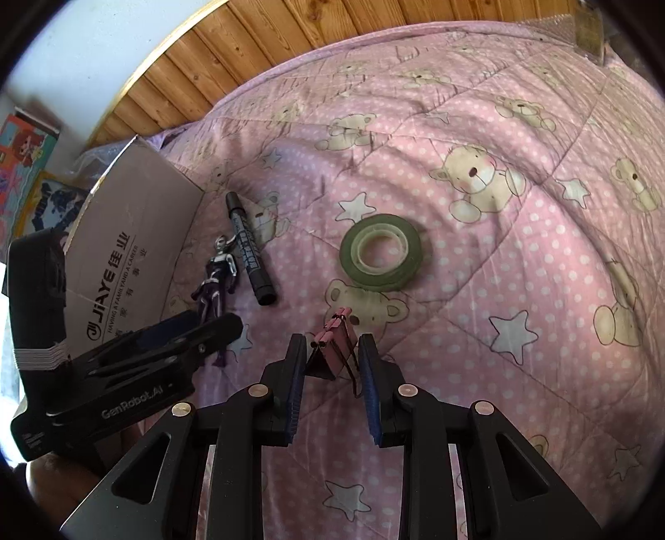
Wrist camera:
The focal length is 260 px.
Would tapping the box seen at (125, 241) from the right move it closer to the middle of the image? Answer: No.
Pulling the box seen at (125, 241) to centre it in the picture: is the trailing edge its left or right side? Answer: Left.
